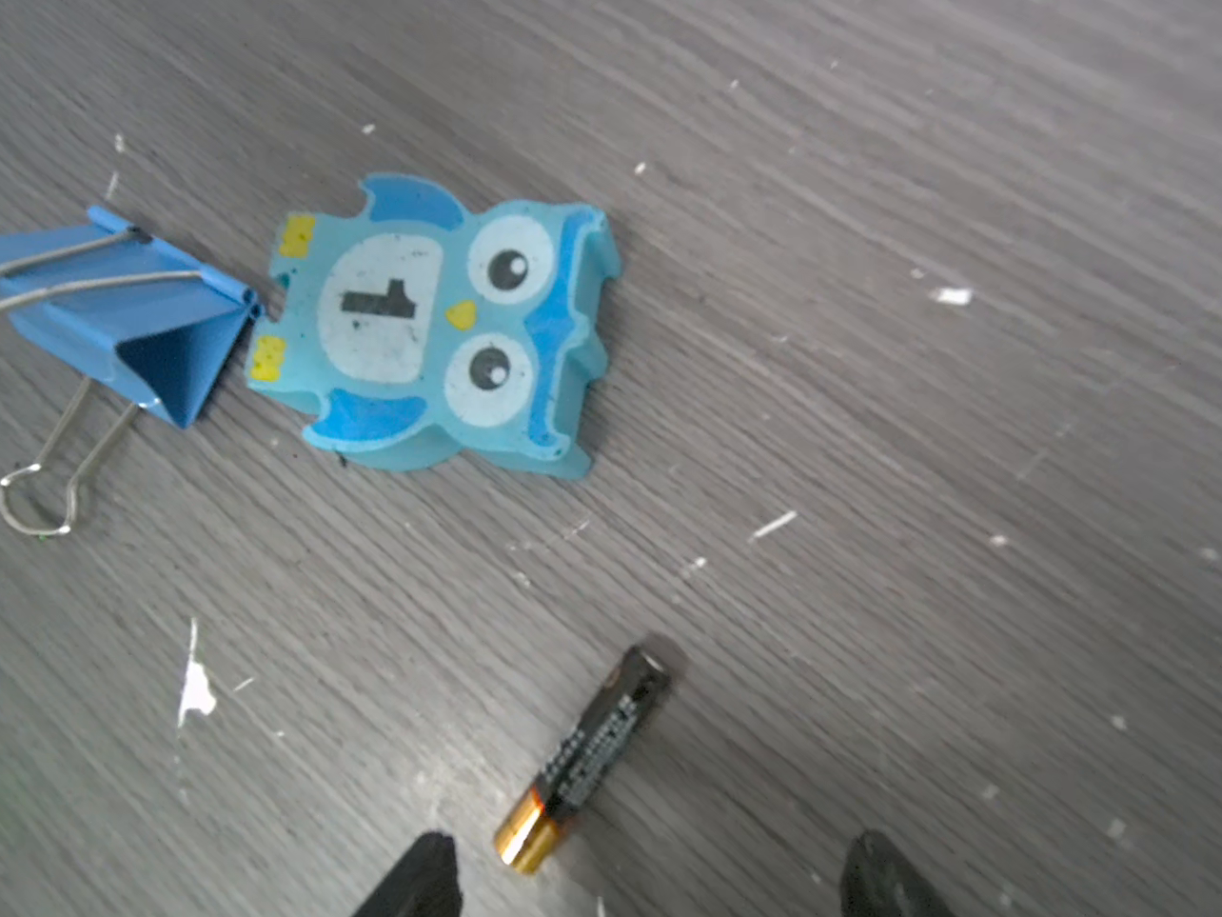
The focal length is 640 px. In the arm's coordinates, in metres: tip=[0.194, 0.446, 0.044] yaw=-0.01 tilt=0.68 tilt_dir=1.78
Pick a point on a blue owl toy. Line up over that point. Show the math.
Blue owl toy: pixel (432, 343)
Going straight down, the gripper lands at: (674, 811)
Gap right in the picture ~ -0.043 m
Gap up in the picture ~ 0.083 m
Picture right, in the arm's axes = (cos(yaw), sin(yaw)) = (cos(-0.01), sin(-0.01)) = (1.000, -0.010)
Picture up, in the arm's axes = (-sin(yaw), cos(yaw)) = (0.010, 1.000)
Move = gap right * picture right + gap up * picture up = -0.043 * (1.000, -0.010) + 0.083 * (0.010, 1.000) = (-0.042, 0.083) m
New position = tip + move = (0.194, 0.446) + (-0.042, 0.083) = (0.152, 0.529) m
Distance to move = sqrt((-0.042)**2 + 0.083**2) = 0.093 m
Lined up already (within 0.02 m)? 0.093 >= 0.02, so no
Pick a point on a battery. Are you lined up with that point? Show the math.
Battery: pixel (635, 688)
Going straight down, the gripper lands at: (674, 811)
Gap right in the picture ~ -0.005 m
Gap up in the picture ~ 0.022 m
Picture right, in the arm's axes = (cos(yaw), sin(yaw)) = (cos(-0.01), sin(-0.01)) = (1.000, -0.010)
Picture up, in the arm's axes = (-sin(yaw), cos(yaw)) = (0.010, 1.000)
Move = gap right * picture right + gap up * picture up = -0.005 * (1.000, -0.010) + 0.022 * (0.010, 1.000) = (-0.005, 0.022) m
New position = tip + move = (0.194, 0.446) + (-0.005, 0.022) = (0.189, 0.468) m
Distance to move = sqrt((-0.005)**2 + 0.022**2) = 0.023 m
Lined up (within 0.02 m)? 0.023 >= 0.02, so no
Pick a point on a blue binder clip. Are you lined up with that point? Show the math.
Blue binder clip: pixel (128, 308)
Going straight down, the gripper lands at: (674, 811)
Gap right in the picture ~ -0.109 m
Gap up in the picture ~ 0.094 m
Picture right, in the arm's axes = (cos(yaw), sin(yaw)) = (cos(-0.01), sin(-0.01)) = (1.000, -0.010)
Picture up, in the arm's axes = (-sin(yaw), cos(yaw)) = (0.010, 1.000)
Move = gap right * picture right + gap up * picture up = -0.109 * (1.000, -0.010) + 0.094 * (0.010, 1.000) = (-0.108, 0.095) m
New position = tip + move = (0.194, 0.446) + (-0.108, 0.095) = (0.086, 0.541) m
Distance to move = sqrt((-0.108)**2 + 0.095**2) = 0.144 m
Lined up (within 0.02 m)? 0.144 >= 0.02, so no
